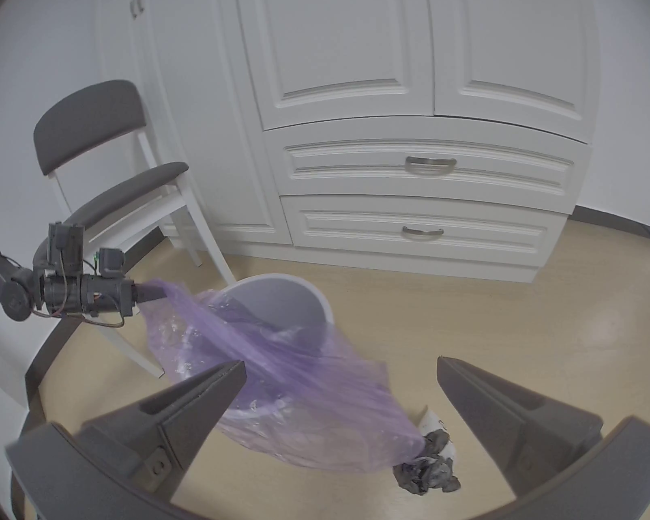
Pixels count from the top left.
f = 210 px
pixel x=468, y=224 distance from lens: 462 millimetres
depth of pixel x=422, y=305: 533 millimetres
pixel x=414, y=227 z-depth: 520 millimetres
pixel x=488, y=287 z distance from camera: 528 millimetres
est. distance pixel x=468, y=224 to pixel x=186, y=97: 866 millimetres
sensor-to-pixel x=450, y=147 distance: 364 millimetres
